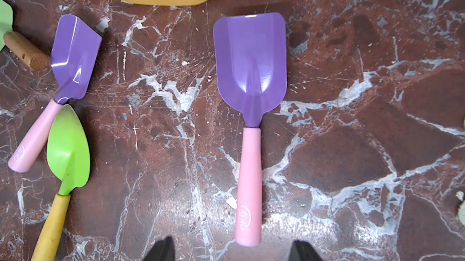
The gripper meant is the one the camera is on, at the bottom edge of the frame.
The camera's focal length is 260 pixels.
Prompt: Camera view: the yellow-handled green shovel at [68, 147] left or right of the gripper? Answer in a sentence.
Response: In this image, the yellow-handled green shovel at [68, 147] sits on the gripper's left.

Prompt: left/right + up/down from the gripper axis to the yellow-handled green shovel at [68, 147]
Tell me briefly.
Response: Go 0.212 meters to the left and 0.108 meters down.

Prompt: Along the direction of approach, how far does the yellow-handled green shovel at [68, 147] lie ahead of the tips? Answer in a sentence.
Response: Moving straight along its axis, the tool tip reaches the level of the yellow-handled green shovel at [68, 147] after 0.211 meters.

